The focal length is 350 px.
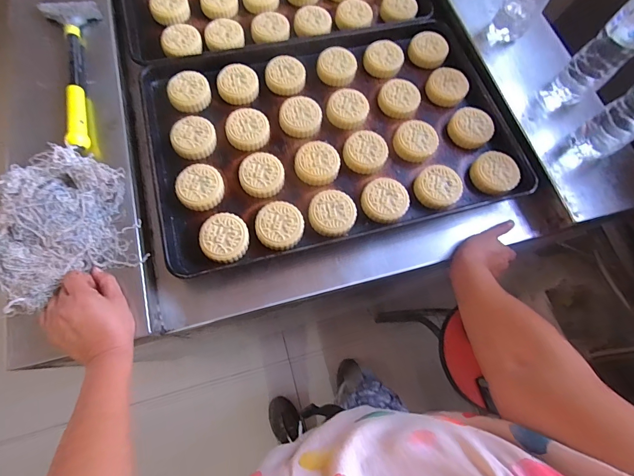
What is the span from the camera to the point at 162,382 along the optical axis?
3.618 feet

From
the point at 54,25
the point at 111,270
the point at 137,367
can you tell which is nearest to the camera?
the point at 111,270

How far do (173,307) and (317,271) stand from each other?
0.749 ft

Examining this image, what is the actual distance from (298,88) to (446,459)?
0.571m

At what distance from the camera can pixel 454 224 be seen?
60.0cm

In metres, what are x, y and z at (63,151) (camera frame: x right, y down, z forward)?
(-0.363, -0.124, 0.465)

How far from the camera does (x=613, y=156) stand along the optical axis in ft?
2.006

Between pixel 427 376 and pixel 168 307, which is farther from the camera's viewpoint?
pixel 427 376

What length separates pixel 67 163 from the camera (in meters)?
0.456

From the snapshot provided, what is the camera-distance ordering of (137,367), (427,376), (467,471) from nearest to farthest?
1. (467,471)
2. (137,367)
3. (427,376)

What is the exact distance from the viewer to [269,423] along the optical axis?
4.026ft

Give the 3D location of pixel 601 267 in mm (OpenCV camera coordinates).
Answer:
(631, 64, 821)

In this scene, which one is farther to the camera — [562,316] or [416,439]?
[562,316]

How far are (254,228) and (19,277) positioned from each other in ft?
0.995

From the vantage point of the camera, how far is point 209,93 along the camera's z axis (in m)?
0.592

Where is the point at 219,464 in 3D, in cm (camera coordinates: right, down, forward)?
(-32.2, 73.7, 113.6)

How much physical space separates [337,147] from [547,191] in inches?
13.97

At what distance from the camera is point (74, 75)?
530 mm

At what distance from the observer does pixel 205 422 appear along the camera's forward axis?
1157 millimetres

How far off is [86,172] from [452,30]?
2.263 feet

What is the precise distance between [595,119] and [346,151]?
0.384m

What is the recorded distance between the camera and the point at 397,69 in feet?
2.121

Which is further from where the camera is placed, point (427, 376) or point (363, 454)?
point (427, 376)
